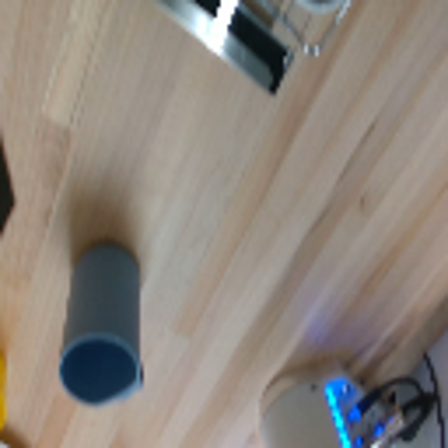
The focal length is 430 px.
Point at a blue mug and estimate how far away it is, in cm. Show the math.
Location: (103, 323)
Endpoints: (68, 323), (138, 323)
Size in the image = 138 - 68 = 70 px
Physical size ≈ 6.7 cm
Depth = focal length · physical size / size in the image = 430 · 6.7 / 70 = 41.2 cm
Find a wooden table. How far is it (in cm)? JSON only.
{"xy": [264, 229], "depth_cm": 50.1}
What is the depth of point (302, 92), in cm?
42.7
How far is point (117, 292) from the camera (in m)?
0.448
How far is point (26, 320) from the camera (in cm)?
52.2
